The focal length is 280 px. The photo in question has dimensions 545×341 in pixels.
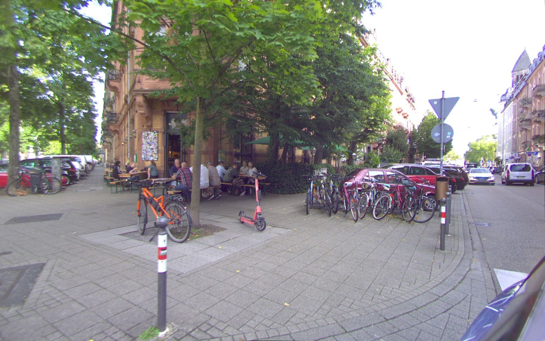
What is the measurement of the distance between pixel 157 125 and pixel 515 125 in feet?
255

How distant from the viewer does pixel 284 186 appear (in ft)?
40.0

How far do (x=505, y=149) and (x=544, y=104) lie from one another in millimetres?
42092

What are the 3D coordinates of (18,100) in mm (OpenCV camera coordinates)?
(-10818, -2774, 12194)

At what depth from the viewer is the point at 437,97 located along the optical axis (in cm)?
872

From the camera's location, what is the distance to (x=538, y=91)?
3986 centimetres

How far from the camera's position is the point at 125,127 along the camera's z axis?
20.2m

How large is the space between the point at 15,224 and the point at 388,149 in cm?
3764

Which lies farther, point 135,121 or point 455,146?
point 455,146

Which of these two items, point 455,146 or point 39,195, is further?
point 455,146

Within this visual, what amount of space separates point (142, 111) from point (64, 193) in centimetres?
459

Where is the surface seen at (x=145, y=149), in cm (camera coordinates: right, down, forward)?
(-616, -86, 1402)

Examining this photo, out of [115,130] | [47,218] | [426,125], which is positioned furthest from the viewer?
[426,125]

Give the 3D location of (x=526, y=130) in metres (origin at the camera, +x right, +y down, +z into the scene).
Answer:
(46.39, -6.40, 50.65)

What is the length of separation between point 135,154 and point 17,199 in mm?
5182

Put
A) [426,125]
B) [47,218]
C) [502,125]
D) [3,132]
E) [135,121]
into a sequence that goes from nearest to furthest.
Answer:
1. [47,218]
2. [135,121]
3. [3,132]
4. [426,125]
5. [502,125]

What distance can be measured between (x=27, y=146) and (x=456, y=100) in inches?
3000

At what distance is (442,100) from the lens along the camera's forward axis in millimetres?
8672

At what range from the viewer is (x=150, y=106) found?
13.7m

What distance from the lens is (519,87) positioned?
57429 millimetres

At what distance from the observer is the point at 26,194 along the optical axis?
444 inches

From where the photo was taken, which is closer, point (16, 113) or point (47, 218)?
point (47, 218)

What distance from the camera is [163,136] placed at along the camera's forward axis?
45.9 ft
